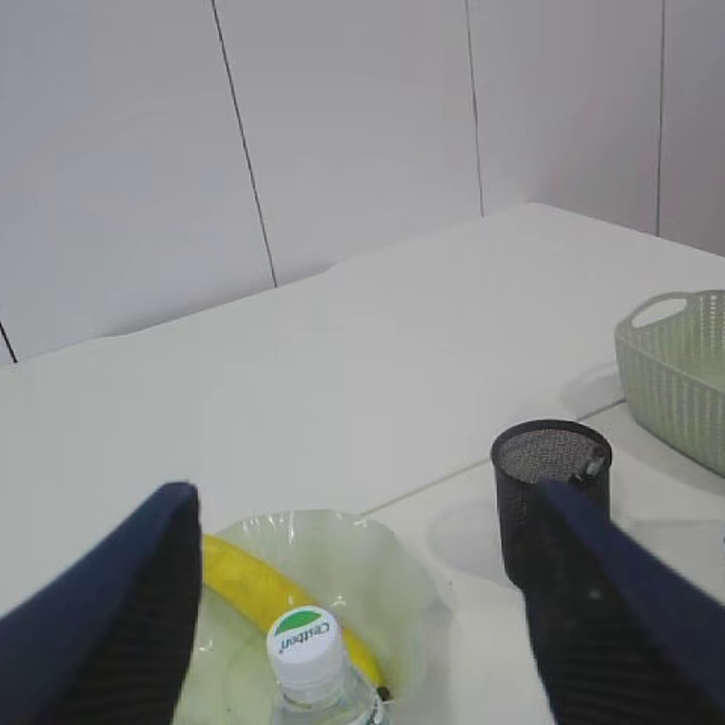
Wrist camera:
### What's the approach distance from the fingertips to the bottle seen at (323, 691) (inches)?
5.5

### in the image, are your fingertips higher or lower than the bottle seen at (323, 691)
higher

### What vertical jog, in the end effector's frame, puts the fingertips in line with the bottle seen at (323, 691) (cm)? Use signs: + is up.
-17.9

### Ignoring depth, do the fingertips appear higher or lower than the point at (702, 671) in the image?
higher

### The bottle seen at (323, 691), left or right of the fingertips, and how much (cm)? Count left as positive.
+1.3

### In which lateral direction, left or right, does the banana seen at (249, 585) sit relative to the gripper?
left

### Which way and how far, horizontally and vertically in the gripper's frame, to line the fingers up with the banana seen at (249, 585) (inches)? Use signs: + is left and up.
+2.9, -11.1

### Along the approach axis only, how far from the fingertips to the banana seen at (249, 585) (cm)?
33.0

